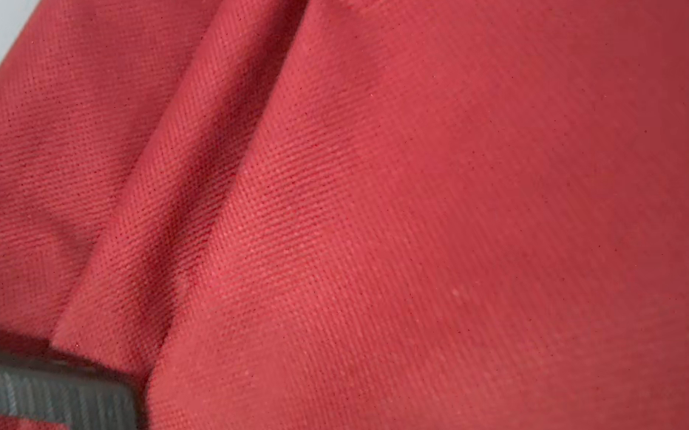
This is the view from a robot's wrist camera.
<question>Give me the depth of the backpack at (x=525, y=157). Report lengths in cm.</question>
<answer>Its depth is about 8.5 cm.</answer>
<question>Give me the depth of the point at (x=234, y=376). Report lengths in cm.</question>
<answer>Its depth is about 9.9 cm.</answer>
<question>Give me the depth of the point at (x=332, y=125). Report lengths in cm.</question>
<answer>Its depth is about 9.9 cm.</answer>
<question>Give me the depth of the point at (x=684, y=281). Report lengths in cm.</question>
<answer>Its depth is about 7.5 cm.</answer>
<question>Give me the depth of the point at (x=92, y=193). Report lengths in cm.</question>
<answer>Its depth is about 10.6 cm.</answer>
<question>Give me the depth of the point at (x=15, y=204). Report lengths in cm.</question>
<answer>Its depth is about 10.0 cm.</answer>
